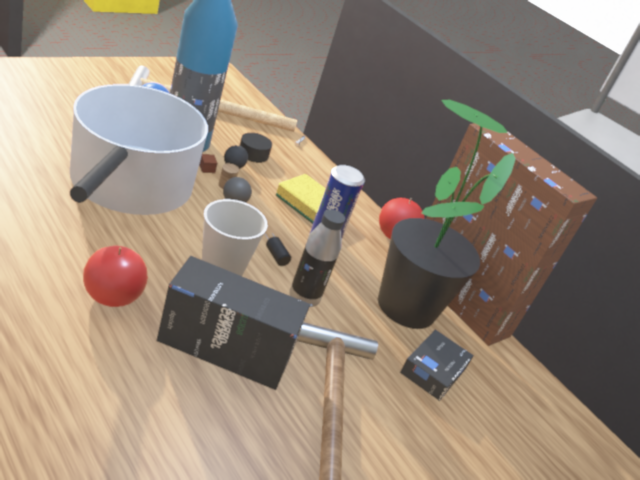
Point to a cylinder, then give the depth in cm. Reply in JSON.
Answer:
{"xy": [227, 174], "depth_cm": 118.5}

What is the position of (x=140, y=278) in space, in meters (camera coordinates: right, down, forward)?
(-0.225, 0.048, 0.891)

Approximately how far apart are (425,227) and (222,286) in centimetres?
34.6

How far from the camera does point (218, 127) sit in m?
1.364

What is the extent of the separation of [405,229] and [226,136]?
1.540 ft

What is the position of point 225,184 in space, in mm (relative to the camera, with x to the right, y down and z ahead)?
(-154, -90, 1155)

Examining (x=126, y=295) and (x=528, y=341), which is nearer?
(x=126, y=295)

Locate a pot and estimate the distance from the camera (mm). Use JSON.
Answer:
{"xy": [137, 169], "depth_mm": 1028}

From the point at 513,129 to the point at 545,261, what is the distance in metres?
0.511

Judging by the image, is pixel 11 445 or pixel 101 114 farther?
pixel 101 114

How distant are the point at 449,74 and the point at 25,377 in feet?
3.560

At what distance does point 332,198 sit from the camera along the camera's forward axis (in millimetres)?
1093

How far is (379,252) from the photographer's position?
1188 millimetres

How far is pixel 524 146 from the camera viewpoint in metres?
1.021

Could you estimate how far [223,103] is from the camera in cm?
139.7

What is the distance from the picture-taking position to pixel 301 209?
1201 mm

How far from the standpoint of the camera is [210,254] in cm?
98.8

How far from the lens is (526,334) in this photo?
58.42 inches

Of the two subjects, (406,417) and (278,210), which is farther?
(278,210)
